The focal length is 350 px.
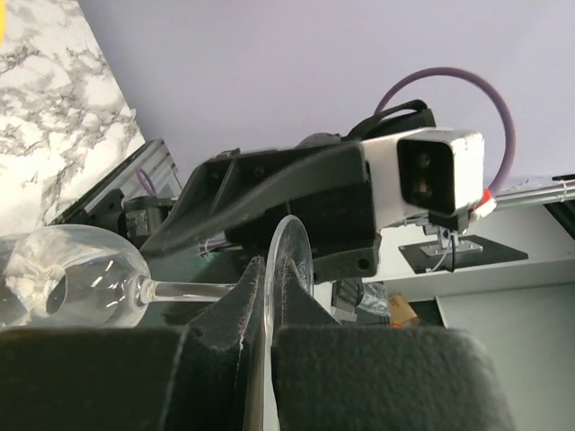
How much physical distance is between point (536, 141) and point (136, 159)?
2.671ft

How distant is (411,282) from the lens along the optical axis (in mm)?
2953

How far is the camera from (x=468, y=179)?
18.3 cm

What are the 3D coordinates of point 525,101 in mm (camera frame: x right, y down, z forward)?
(450, -228, 667)

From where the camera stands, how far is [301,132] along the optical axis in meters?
0.759

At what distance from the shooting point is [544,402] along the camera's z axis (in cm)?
223.9

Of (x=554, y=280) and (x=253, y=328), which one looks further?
(x=554, y=280)

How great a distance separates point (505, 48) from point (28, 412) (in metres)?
0.785

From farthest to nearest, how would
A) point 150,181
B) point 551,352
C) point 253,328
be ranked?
1. point 551,352
2. point 150,181
3. point 253,328

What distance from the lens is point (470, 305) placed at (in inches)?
113.19

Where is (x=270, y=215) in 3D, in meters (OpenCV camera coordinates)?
(-0.012, -0.002, 0.221)

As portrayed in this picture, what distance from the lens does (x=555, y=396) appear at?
225.2 centimetres

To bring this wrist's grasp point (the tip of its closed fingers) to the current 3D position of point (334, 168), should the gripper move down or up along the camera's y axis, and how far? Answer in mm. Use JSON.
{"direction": "up", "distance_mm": 46}

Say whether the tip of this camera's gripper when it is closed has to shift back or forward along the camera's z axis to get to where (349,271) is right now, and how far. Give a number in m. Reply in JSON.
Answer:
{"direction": "forward", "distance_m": 0.064}

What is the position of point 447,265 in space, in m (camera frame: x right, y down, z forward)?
(0.296, 0.086, 0.659)

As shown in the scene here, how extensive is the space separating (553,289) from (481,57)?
2.949 meters

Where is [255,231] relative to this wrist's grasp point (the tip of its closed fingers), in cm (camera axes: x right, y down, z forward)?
(-1.6, -1.2, 7.8)

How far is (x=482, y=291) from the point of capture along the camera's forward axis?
116.02 inches

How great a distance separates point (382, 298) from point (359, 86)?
2243 mm

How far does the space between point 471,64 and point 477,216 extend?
0.578 meters

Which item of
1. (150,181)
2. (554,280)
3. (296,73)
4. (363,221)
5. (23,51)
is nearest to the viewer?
(363,221)

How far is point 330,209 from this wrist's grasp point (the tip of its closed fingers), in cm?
7.4

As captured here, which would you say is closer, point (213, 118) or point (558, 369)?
point (213, 118)

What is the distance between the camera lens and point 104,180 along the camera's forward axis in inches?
24.18

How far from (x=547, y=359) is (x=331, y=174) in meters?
3.025

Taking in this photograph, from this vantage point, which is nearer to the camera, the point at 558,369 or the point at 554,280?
the point at 558,369

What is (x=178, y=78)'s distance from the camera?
28.31 inches
